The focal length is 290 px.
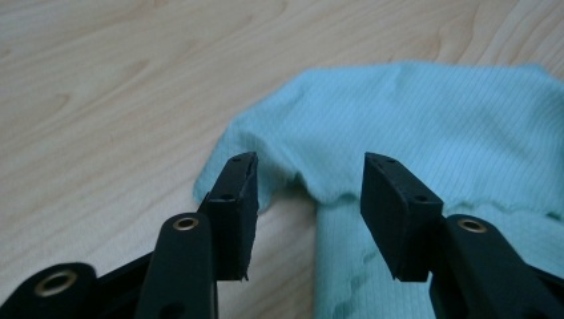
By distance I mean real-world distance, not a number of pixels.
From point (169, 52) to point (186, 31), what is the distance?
0.025m

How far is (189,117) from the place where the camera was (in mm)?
166

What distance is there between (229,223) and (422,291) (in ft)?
0.272

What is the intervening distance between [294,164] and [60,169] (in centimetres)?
11.9

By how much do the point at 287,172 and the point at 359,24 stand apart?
5.64 inches

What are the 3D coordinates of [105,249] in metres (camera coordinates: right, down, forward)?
(-0.078, 0.039, 0.126)

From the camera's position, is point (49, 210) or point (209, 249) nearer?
point (209, 249)

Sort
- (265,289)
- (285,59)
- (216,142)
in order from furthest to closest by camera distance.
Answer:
1. (285,59)
2. (216,142)
3. (265,289)

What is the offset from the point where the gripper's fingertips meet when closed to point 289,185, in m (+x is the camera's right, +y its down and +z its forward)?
(-0.006, 0.005, 0.031)

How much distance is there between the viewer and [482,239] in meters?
0.061

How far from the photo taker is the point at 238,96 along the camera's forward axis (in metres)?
0.175

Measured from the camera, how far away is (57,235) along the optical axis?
0.422 feet

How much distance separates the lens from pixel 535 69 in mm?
181

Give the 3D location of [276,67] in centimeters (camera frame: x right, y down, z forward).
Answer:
(-0.4, -6.1, 18.9)

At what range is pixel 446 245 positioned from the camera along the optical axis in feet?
0.209

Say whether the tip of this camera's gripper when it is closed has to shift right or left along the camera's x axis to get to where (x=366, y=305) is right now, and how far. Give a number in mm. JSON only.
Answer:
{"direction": "right", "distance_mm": 24}

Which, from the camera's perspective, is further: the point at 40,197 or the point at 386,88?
the point at 386,88

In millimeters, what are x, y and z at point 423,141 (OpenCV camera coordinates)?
(76, -10, 155)

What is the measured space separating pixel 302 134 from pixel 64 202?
121 mm

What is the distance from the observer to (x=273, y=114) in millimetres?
159

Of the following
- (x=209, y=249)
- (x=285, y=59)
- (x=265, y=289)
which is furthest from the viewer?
(x=285, y=59)

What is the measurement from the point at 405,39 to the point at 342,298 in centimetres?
18.3

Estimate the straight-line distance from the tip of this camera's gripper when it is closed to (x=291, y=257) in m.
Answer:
0.038

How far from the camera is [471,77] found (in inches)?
6.75

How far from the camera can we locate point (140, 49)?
19.6cm

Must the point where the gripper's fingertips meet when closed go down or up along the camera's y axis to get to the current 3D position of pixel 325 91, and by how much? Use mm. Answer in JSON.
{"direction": "up", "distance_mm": 48}

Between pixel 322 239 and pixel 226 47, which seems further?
pixel 226 47
